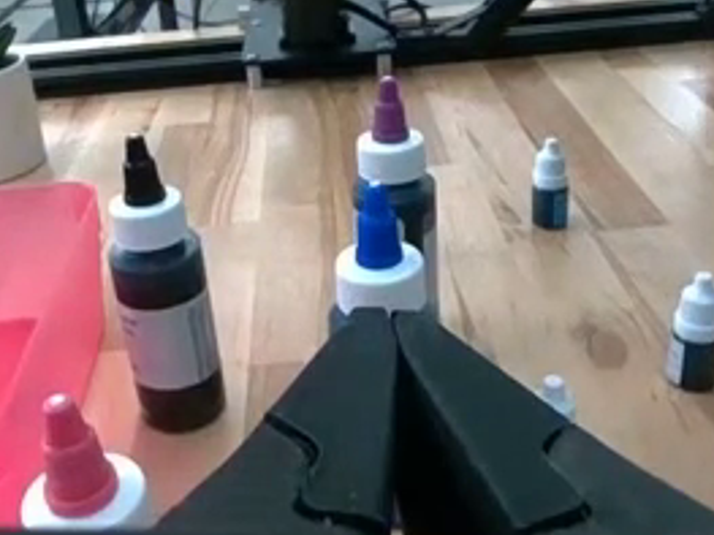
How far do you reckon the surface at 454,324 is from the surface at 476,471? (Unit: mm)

340 mm

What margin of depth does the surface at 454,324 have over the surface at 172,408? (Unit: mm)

58 mm

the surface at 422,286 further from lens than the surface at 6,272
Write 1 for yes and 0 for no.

0

